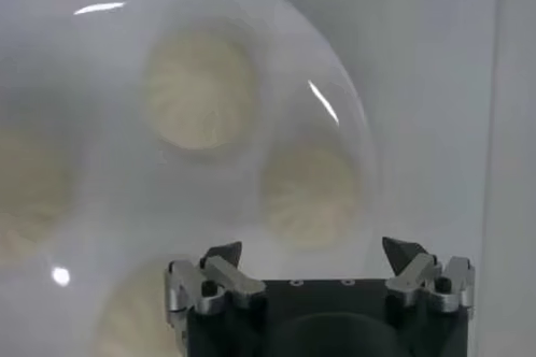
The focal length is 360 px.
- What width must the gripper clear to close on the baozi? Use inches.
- Something like 3.3 inches.
